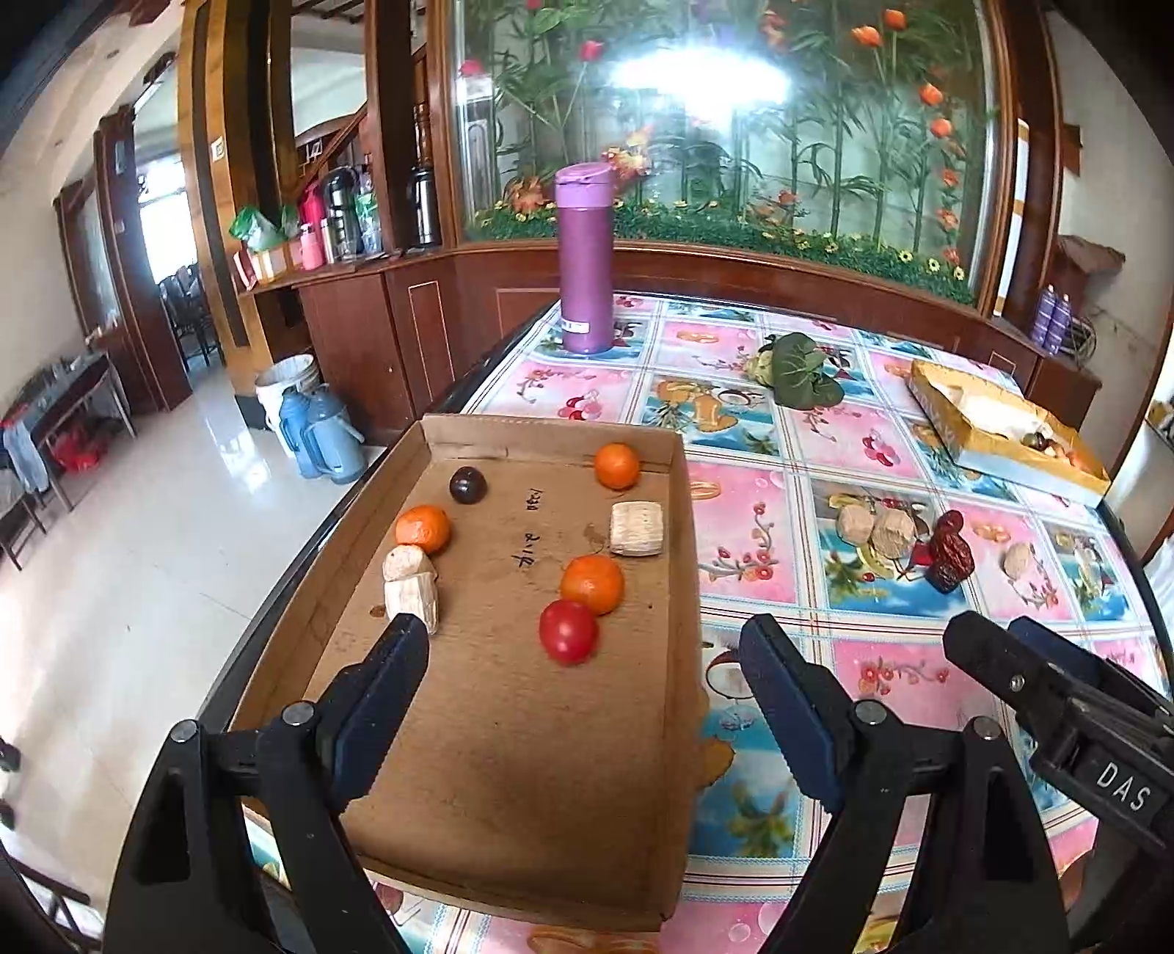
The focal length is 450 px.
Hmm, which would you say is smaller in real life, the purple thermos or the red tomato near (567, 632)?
the red tomato
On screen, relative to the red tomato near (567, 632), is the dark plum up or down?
up
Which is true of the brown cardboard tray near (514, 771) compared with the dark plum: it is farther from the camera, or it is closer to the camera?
closer
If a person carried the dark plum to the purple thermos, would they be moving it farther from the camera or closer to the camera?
farther
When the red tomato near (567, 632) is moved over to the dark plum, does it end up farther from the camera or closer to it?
farther
